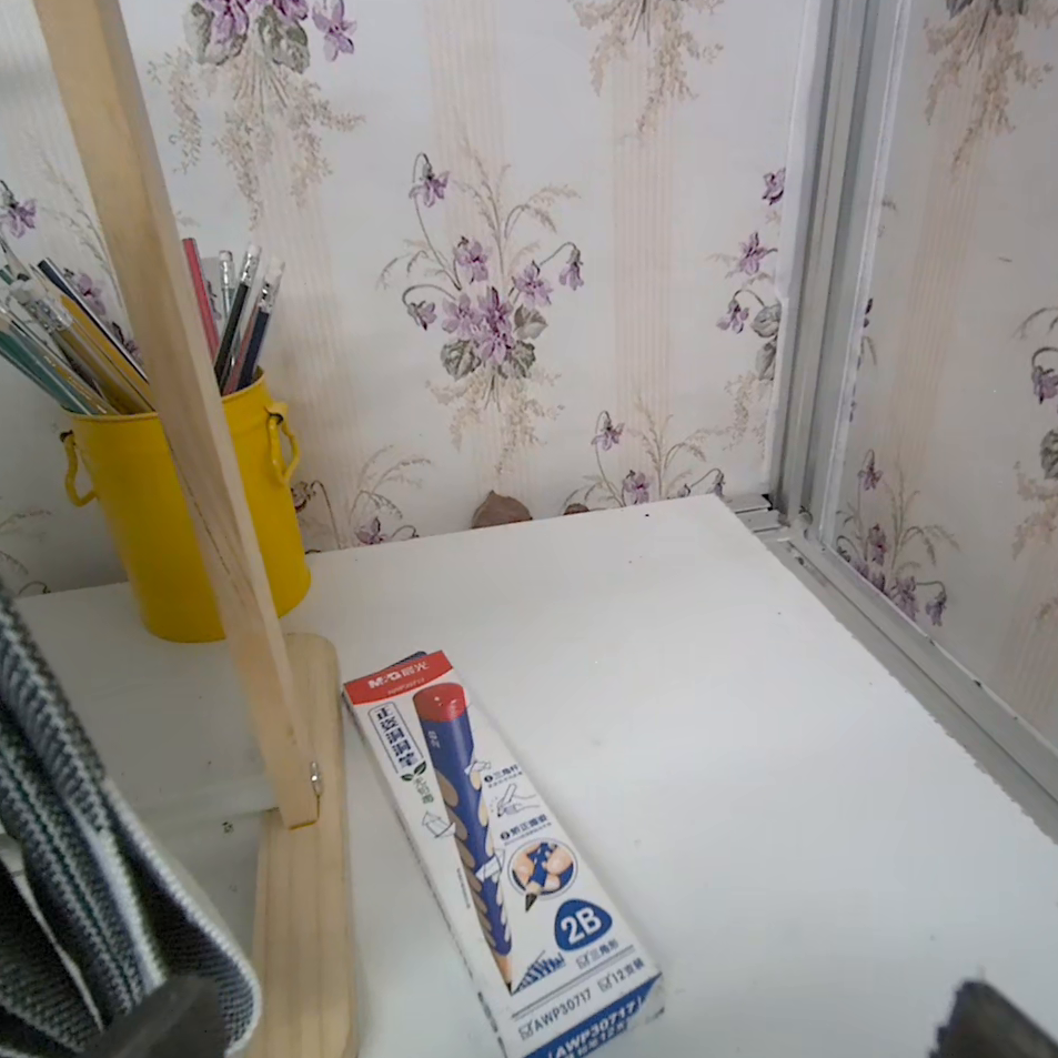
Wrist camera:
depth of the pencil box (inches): 8.7
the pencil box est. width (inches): 1.9
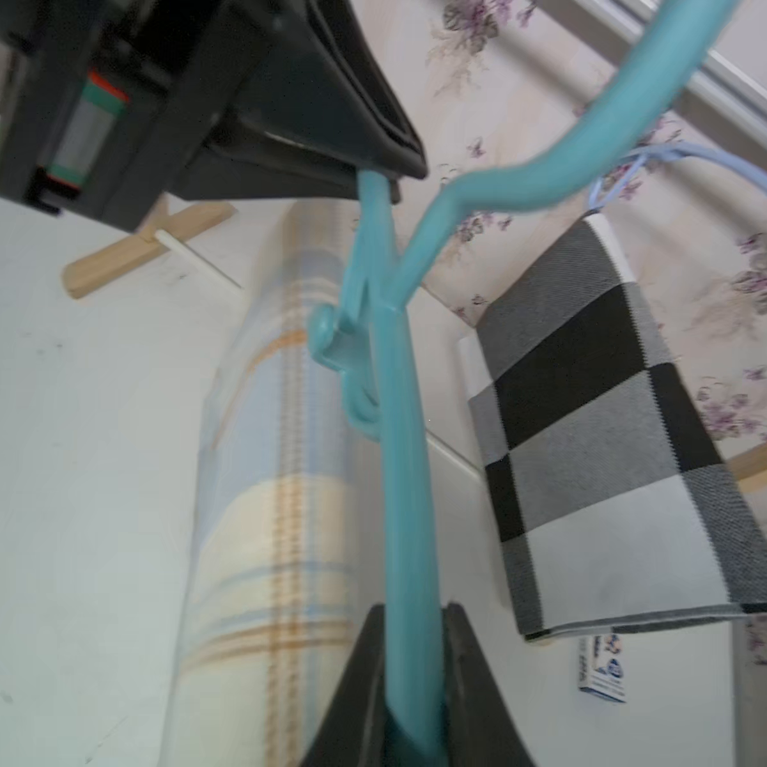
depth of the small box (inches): 17.7
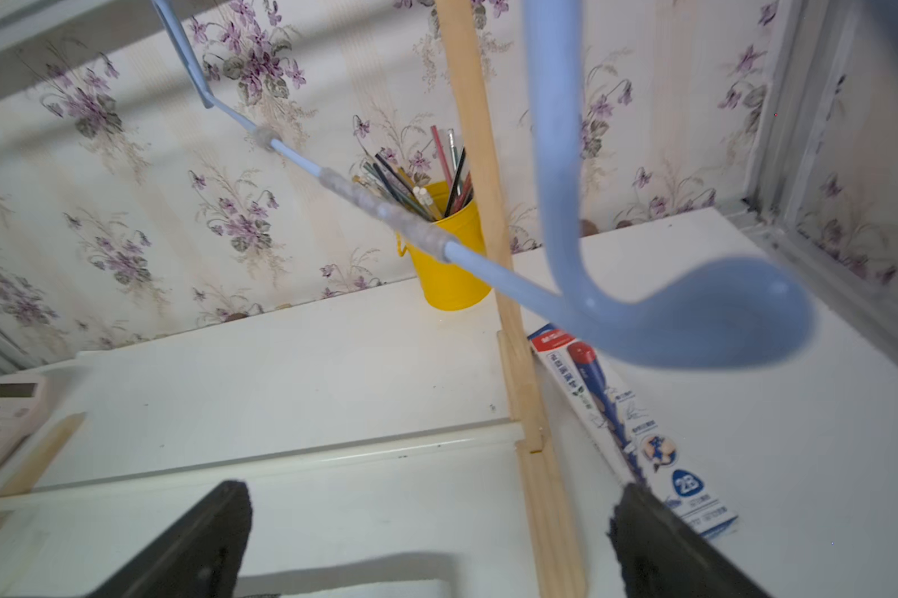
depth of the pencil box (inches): 10.8
